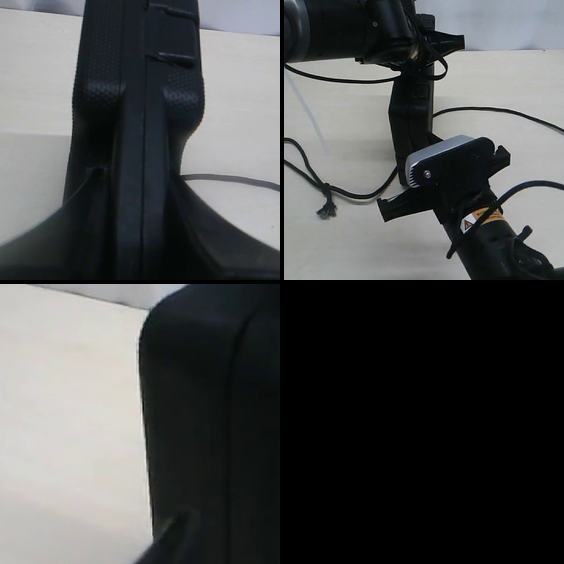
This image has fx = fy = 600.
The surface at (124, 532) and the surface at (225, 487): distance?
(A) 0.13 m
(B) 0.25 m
B
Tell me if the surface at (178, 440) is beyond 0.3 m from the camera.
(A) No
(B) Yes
A
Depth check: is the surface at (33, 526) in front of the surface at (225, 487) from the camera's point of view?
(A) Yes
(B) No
B
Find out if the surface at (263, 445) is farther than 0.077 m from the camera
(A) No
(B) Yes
B
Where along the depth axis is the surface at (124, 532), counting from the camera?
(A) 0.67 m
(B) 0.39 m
B
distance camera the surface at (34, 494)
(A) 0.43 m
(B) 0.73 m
A
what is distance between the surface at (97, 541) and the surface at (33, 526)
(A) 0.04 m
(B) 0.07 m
A
